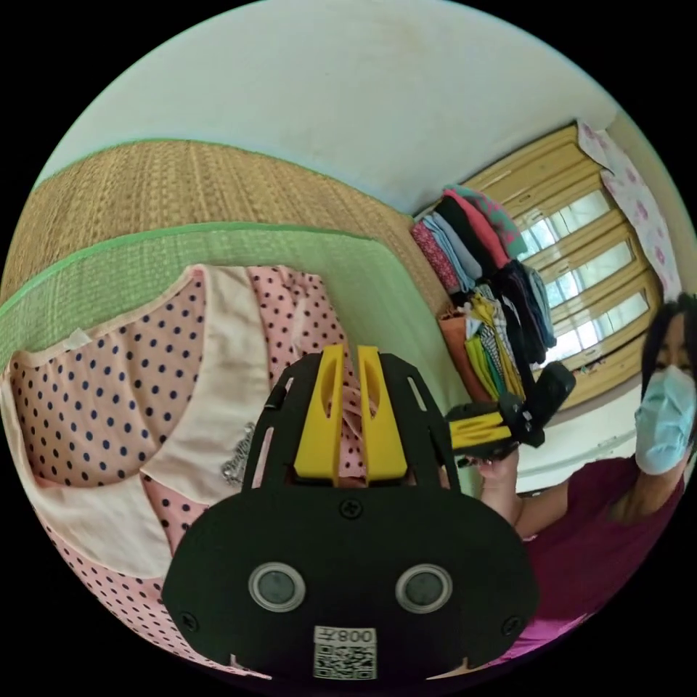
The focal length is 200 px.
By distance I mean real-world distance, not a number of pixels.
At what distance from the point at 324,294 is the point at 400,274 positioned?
37.3 centimetres

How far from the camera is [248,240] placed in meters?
0.264

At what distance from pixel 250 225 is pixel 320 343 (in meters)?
0.233

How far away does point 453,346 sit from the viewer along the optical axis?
0.628 m

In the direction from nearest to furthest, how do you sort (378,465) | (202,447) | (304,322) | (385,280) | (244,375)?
1. (378,465)
2. (202,447)
3. (244,375)
4. (304,322)
5. (385,280)

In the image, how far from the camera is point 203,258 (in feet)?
0.679

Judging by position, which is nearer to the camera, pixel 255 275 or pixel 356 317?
pixel 255 275

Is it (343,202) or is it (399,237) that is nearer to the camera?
(343,202)

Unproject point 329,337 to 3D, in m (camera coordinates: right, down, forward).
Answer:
(-0.032, -0.026, 0.293)

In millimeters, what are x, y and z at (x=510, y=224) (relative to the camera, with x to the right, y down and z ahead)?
(703, -579, 628)

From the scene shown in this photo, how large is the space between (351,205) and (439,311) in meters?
0.495

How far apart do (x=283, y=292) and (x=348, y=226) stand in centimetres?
36.2

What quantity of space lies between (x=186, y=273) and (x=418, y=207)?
4.386 ft

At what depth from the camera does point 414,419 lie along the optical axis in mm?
80

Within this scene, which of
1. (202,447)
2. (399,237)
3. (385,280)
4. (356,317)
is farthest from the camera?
(399,237)

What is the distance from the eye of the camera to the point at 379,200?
80.2cm

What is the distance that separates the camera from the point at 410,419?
0.262 feet

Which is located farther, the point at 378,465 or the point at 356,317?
the point at 356,317

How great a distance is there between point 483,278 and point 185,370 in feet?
3.687

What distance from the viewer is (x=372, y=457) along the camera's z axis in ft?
0.222

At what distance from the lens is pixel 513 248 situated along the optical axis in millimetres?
659

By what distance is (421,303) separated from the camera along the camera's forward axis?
0.631 m

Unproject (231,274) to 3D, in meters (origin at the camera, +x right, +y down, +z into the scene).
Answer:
(-0.147, -0.100, 0.215)
